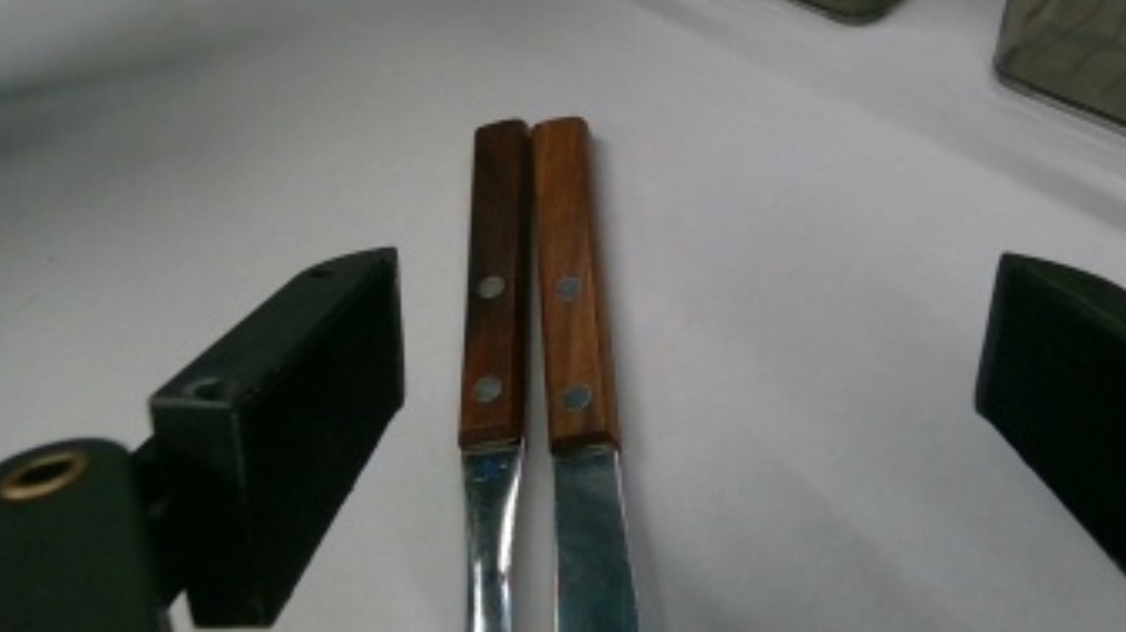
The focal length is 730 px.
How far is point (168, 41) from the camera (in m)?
0.298
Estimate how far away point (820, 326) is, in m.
0.154
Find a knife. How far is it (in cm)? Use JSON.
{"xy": [576, 369], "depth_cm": 14.7}
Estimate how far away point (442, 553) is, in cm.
13.5
